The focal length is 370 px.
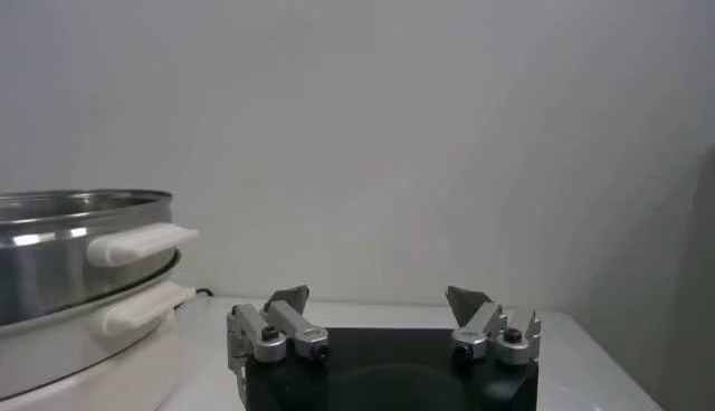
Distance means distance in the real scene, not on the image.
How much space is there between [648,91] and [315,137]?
50.6 centimetres

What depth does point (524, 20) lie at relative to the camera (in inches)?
21.45

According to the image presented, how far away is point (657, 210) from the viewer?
55.8 cm

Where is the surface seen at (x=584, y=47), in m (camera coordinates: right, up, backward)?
(0.328, 0.239, -0.540)

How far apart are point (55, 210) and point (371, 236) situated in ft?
1.464

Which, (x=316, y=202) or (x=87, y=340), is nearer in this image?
(x=87, y=340)

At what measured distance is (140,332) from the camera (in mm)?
346

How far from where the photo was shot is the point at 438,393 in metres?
0.124

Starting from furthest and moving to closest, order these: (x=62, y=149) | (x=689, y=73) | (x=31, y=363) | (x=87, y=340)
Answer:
(x=62, y=149), (x=689, y=73), (x=87, y=340), (x=31, y=363)

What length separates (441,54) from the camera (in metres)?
0.567

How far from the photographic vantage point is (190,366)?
46.8 centimetres

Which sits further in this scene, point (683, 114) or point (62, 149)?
point (62, 149)

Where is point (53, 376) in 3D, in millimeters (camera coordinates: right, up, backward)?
(-240, -130, -286)

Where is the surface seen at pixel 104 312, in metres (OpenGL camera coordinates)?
(-0.211, -0.084, -0.302)

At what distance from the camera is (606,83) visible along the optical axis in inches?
21.34

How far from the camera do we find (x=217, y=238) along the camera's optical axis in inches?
26.51

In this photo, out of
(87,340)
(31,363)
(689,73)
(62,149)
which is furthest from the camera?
(62,149)

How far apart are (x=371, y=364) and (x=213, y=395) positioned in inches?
13.87

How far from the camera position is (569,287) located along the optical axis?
0.594 meters

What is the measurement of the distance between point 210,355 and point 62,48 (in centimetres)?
63.0

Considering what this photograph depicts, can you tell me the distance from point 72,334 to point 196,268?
0.408 m

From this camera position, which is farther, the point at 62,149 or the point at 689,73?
the point at 62,149

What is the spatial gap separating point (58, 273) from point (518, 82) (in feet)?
1.953
